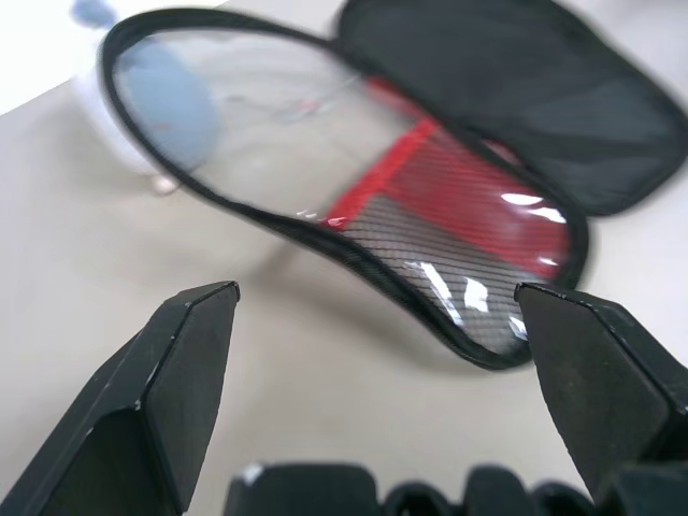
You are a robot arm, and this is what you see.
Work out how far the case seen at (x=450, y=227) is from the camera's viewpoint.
around 209 mm
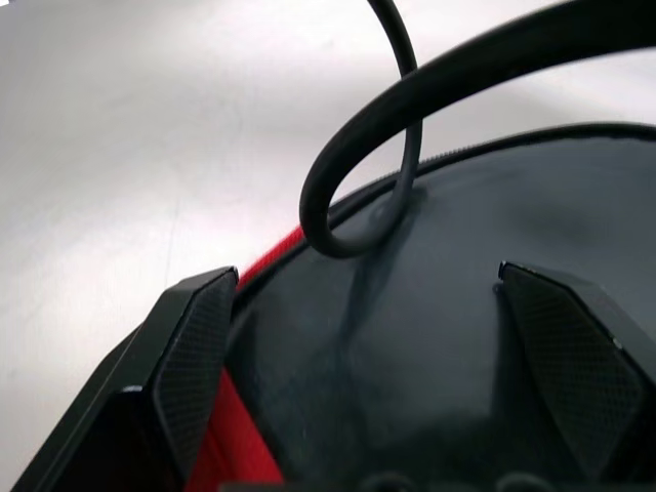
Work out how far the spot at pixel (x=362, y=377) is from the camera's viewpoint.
around 93 mm
